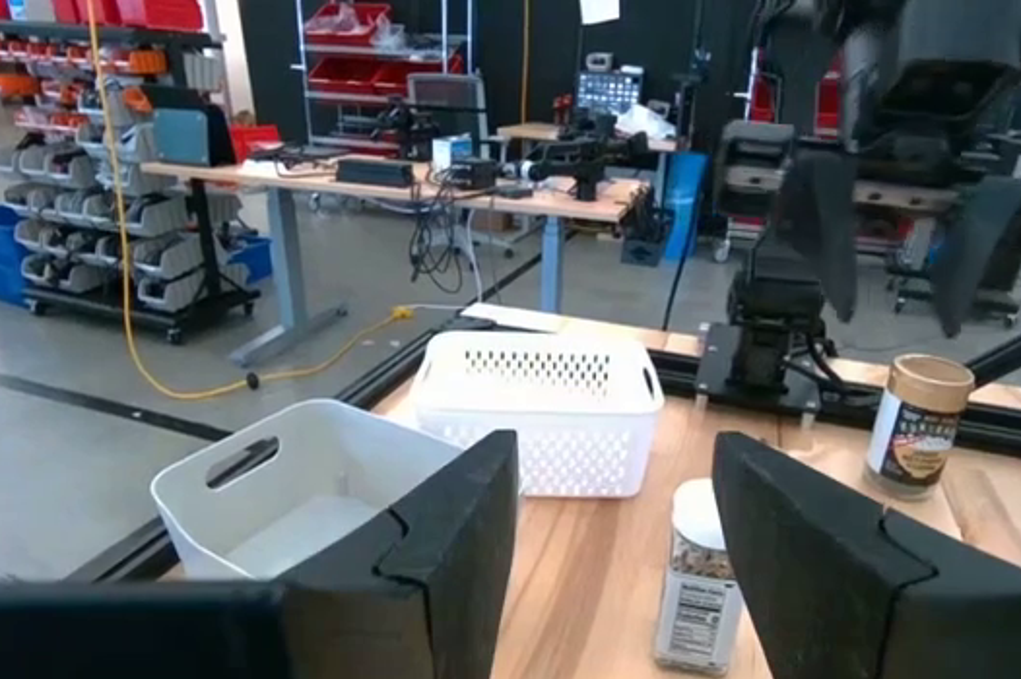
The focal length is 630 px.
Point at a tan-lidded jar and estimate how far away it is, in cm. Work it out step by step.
Location: (930, 387)
Edges: (894, 493), (938, 358)
Apparent size = √((938 − 894)² + (493 − 358)²) = 142 px
Actual size ≈ 12.0 cm
Depth = focal length × actual size ÷ apparent size = 630 × 12.0 ÷ 142 = 53.2 cm
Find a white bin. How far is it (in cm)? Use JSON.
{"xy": [249, 526], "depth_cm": 43.1}
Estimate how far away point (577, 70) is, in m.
4.520
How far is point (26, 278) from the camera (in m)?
2.915
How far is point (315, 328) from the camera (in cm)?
298.0
